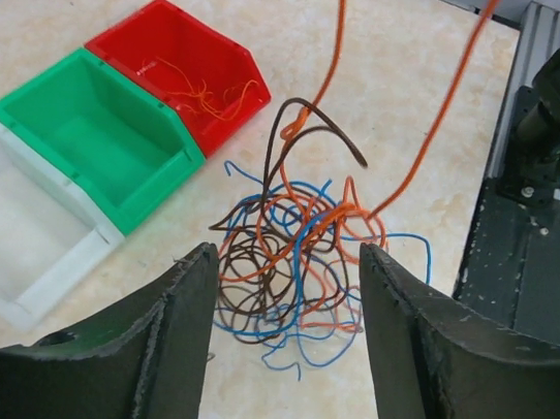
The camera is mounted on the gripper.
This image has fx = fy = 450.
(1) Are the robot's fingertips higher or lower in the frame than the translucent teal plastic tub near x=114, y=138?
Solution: Lower.
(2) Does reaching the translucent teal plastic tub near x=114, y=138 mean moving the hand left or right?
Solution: Left.
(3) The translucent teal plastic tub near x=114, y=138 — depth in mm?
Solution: Approximately 528 mm.
